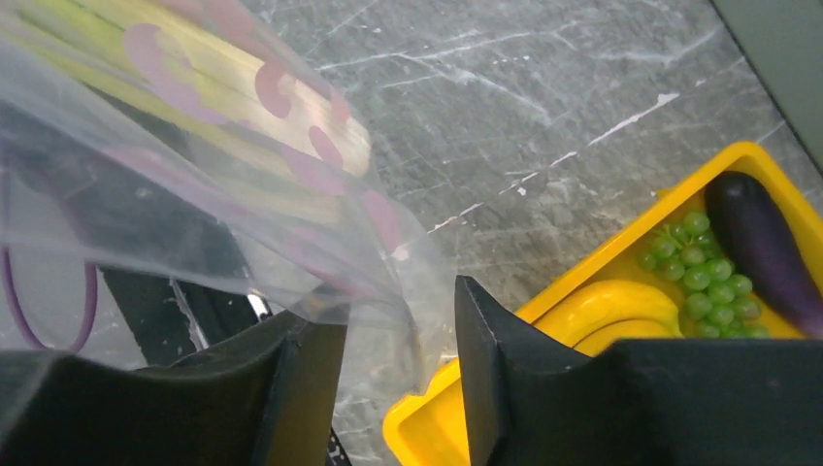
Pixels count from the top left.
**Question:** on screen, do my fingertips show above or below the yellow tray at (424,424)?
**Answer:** Above.

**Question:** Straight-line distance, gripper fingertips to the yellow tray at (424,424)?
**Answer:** 263 mm.

